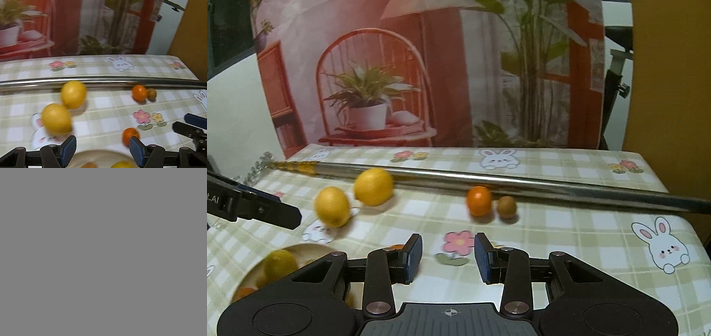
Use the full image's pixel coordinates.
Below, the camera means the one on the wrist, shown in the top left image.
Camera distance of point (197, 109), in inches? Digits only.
15.0

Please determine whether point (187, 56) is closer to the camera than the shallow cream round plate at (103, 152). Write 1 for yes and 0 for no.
0

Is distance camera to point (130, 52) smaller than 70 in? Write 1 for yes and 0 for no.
1

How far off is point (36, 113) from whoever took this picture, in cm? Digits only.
29.1

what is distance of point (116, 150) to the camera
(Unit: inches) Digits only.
10.2

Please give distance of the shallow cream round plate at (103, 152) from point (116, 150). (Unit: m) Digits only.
0.042

